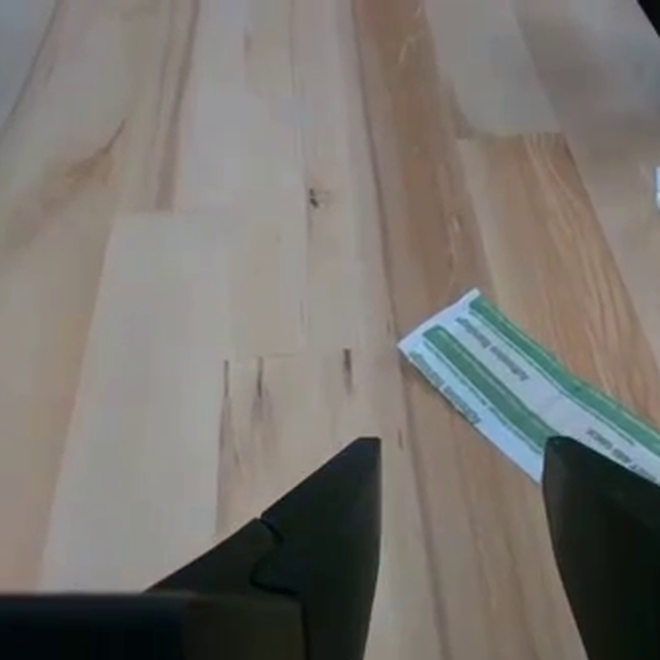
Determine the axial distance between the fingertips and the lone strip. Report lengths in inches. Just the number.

3.0

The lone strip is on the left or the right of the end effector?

right

